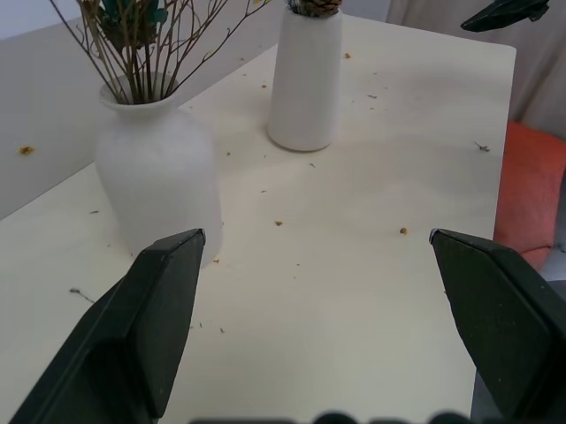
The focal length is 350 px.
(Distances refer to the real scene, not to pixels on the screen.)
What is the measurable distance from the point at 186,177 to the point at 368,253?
16.1 cm

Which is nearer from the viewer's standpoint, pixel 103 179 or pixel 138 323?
pixel 138 323

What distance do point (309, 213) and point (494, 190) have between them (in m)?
0.200

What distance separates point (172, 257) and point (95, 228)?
0.857 feet

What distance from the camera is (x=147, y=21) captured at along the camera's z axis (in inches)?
6.70

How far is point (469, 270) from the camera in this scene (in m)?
0.084

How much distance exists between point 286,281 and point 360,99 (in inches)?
12.30

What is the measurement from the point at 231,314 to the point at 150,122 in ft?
0.461

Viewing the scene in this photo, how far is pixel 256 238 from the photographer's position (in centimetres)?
30.1

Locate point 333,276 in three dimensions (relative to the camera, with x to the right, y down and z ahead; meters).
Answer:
(0.040, 0.050, 0.276)

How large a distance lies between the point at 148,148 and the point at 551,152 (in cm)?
100.0

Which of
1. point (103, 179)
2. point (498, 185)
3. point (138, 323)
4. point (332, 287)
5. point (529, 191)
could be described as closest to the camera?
point (138, 323)

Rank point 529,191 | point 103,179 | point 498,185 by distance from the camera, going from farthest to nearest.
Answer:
1. point 529,191
2. point 498,185
3. point 103,179

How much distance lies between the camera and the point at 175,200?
224 mm

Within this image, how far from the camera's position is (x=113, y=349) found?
0.059 m

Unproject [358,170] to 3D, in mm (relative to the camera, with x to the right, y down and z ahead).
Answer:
(79, -45, 369)

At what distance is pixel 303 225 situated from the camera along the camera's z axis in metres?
0.313

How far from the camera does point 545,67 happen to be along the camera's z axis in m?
1.058

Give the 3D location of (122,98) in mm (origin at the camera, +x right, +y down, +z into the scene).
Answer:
(-93, -67, 199)

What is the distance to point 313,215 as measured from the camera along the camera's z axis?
12.64 inches

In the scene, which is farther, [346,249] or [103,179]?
[346,249]

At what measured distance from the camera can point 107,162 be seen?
206 millimetres

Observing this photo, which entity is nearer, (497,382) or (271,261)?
(497,382)
